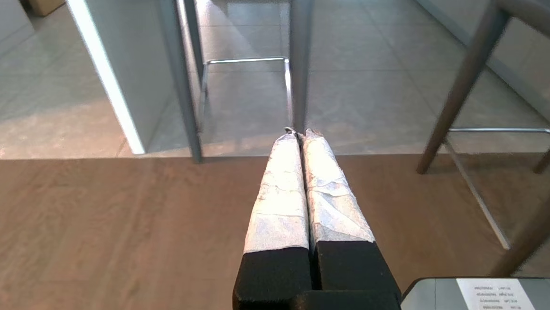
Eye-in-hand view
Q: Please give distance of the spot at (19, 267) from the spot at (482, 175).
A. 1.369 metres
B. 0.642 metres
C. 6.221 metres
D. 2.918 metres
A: A
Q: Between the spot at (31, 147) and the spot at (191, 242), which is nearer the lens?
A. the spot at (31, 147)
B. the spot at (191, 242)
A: B
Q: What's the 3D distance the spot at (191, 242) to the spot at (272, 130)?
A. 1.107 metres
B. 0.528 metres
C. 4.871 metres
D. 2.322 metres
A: B
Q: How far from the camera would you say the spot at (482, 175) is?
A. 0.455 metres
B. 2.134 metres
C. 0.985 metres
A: C
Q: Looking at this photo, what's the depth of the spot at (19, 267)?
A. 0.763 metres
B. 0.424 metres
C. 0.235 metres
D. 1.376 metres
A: A
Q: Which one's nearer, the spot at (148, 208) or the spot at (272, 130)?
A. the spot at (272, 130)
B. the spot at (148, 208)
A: B
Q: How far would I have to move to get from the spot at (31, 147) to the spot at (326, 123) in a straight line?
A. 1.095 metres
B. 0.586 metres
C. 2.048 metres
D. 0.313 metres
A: A
